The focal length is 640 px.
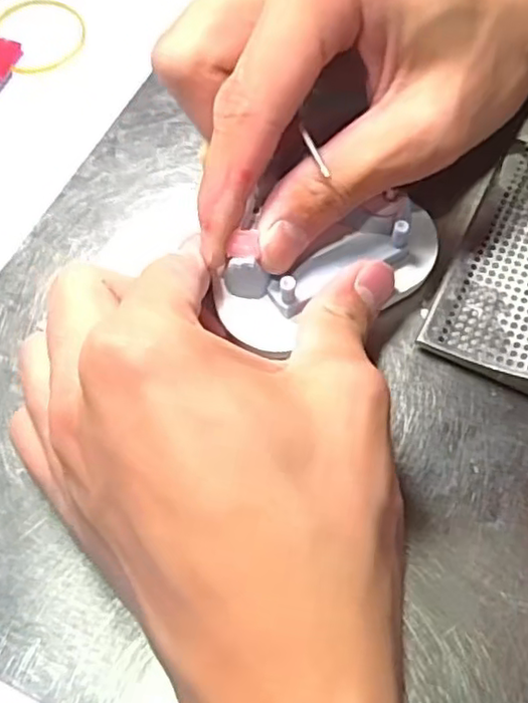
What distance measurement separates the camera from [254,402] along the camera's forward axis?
14.9cm

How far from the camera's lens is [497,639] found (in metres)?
0.181

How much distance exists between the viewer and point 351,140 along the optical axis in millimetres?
196

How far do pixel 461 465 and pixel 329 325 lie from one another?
64 millimetres

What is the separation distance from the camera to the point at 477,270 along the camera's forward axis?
0.222 metres

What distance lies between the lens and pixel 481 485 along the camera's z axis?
199 millimetres

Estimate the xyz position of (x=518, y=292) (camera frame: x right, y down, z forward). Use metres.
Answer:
(0.090, -0.020, 0.215)

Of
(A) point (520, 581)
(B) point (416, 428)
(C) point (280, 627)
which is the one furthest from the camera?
(B) point (416, 428)

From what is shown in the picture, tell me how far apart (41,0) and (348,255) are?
0.650 ft

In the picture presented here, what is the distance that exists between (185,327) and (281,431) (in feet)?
0.110

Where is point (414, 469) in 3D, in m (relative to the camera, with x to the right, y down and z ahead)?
(0.051, 0.039, 0.203)

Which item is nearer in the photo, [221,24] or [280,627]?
[280,627]

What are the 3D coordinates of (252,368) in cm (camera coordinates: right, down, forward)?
(-0.1, 0.5, 15.7)

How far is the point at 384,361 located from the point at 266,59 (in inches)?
3.96

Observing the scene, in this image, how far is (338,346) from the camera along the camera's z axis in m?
0.182

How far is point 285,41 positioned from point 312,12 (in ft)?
0.034

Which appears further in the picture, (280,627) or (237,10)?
(237,10)

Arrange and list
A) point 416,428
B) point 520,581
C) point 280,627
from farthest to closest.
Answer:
1. point 416,428
2. point 520,581
3. point 280,627

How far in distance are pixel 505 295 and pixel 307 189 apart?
3.07 inches

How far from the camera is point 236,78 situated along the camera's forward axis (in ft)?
0.617

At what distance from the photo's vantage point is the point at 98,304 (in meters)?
0.185

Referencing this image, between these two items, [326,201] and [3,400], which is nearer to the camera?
[326,201]

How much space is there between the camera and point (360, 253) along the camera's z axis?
0.712 feet
